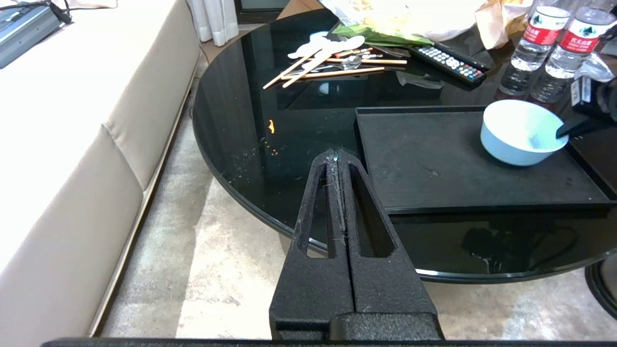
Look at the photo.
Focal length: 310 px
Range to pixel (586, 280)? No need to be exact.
About 825 millimeters
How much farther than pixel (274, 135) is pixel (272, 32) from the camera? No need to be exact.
About 323 millimeters
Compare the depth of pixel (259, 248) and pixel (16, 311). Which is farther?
Pixel (259, 248)
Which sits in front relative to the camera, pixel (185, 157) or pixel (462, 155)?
Pixel (462, 155)
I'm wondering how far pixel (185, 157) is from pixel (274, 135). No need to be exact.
About 731 millimeters
